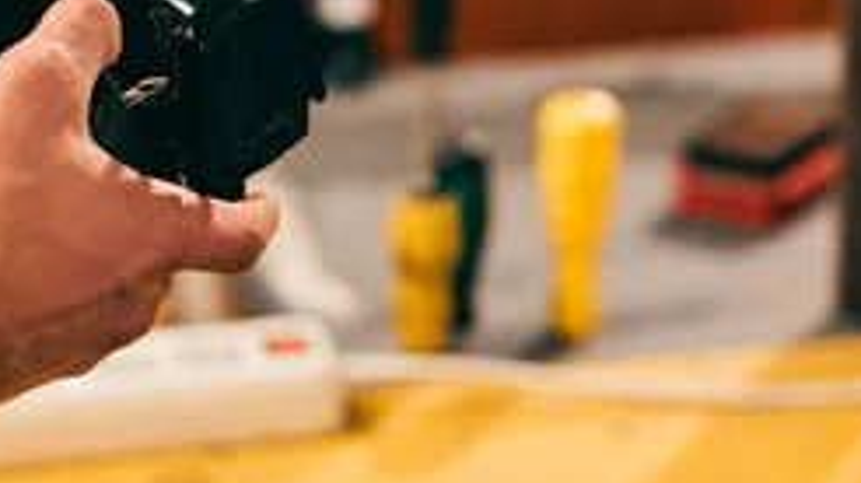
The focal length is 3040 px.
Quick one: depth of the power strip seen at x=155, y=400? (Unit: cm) 116.4 centimeters.
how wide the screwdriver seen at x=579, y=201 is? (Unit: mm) 31 millimeters.
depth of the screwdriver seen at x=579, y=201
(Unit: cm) 126.8 centimeters.
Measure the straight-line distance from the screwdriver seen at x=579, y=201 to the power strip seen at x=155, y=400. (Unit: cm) 21.9 centimeters.
